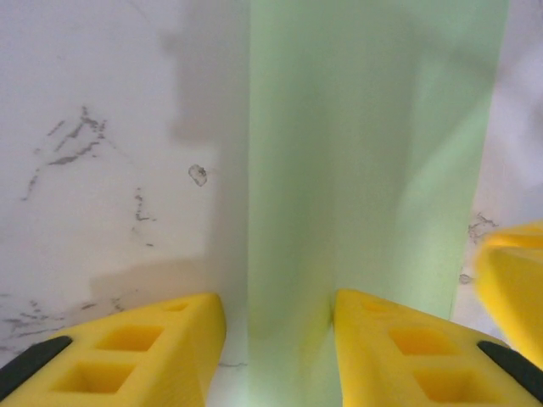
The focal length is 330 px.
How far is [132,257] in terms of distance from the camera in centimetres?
7.8

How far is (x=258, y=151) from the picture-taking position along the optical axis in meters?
0.08

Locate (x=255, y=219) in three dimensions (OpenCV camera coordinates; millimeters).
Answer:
(-4, 5, 88)

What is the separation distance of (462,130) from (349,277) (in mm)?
64

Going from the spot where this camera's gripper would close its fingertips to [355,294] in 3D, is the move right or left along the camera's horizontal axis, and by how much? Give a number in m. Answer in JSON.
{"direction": "right", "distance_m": 0.021}

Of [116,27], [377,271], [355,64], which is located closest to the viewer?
[116,27]

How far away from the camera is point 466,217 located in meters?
0.12

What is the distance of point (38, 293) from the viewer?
7.1 cm

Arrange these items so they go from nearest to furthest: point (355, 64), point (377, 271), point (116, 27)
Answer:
point (116, 27) → point (355, 64) → point (377, 271)

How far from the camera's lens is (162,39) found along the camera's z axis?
0.07 m

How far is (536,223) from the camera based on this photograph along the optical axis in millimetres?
111

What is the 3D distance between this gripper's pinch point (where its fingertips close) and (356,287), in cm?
3.1

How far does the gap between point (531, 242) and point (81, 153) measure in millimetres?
126

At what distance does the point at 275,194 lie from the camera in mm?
89

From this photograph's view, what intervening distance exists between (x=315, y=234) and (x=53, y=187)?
0.217 ft

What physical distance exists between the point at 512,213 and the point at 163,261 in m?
0.14

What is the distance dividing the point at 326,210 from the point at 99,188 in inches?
2.33

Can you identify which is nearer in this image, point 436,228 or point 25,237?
point 25,237

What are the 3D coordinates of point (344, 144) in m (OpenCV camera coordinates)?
(0.021, -0.016, 0.094)

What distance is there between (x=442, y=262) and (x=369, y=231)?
0.133 ft

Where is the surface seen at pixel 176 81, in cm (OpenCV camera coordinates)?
(-2.1, -2.6, 7.2)

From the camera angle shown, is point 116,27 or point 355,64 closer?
point 116,27

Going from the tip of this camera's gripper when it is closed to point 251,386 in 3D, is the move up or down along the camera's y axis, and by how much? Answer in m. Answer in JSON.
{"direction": "down", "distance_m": 0.025}

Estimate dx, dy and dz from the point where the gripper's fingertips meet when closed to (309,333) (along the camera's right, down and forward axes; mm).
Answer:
(11, 12, 11)

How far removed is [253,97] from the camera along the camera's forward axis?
80 mm

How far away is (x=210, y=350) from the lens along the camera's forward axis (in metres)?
0.09

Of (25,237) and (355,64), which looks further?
(355,64)
